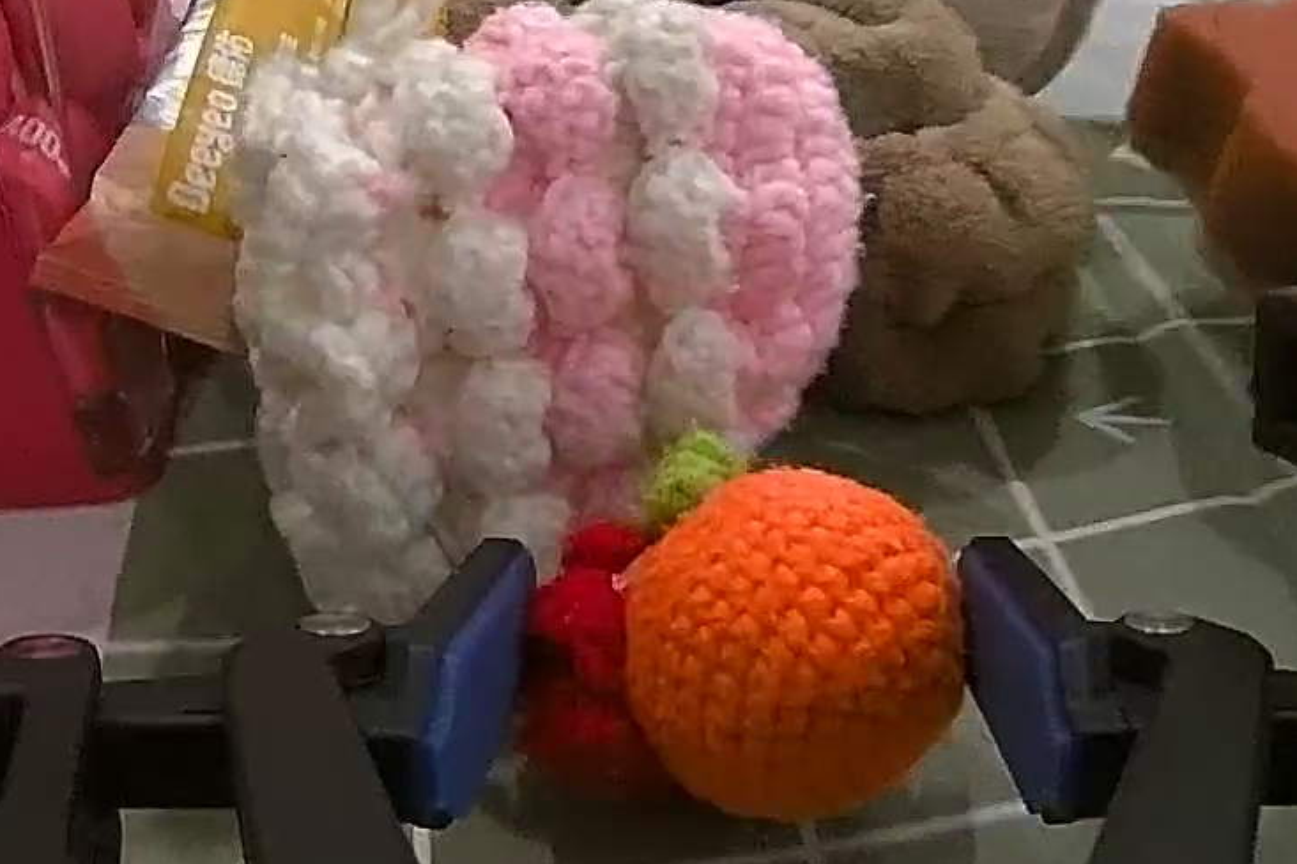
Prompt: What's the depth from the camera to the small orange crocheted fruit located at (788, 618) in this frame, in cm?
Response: 12.7

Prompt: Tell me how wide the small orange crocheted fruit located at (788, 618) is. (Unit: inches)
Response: 1.3

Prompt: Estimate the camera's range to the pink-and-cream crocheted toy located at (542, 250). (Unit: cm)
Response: 16.8

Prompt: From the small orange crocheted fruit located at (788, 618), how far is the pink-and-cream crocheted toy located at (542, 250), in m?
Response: 0.063

